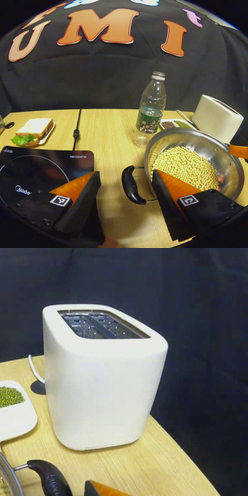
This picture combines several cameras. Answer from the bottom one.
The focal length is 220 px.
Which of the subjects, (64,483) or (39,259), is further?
(39,259)

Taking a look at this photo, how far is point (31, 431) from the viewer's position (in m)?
0.279

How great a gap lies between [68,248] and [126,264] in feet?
0.593

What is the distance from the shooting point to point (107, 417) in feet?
0.797

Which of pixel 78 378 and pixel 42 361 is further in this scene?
pixel 42 361

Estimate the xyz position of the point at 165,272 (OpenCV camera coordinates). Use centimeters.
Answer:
(17.1, -36.3, 64.4)

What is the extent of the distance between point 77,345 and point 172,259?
0.602 metres

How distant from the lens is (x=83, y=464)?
25.0 cm

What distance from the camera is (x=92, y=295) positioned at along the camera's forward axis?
1.934ft

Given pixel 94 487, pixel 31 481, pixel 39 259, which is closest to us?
pixel 94 487

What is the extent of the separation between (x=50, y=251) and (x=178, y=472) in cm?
59.5

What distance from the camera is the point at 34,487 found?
20.1 centimetres

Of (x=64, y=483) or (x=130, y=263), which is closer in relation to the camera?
(x=64, y=483)

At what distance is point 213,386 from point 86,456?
1.947 ft

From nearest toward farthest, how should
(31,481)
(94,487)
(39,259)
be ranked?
(94,487) < (31,481) < (39,259)

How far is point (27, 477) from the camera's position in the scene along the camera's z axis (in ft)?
0.691

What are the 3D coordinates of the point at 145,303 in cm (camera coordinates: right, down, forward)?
(8.9, -25.2, 69.2)

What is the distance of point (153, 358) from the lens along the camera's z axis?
0.752 ft

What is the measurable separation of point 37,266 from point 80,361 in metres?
0.432

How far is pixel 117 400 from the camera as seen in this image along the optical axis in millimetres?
236

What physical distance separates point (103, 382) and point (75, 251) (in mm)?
474

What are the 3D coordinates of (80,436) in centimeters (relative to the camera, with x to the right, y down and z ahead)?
(-4.9, 8.8, 24.5)

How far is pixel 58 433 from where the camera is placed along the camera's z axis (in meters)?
0.254
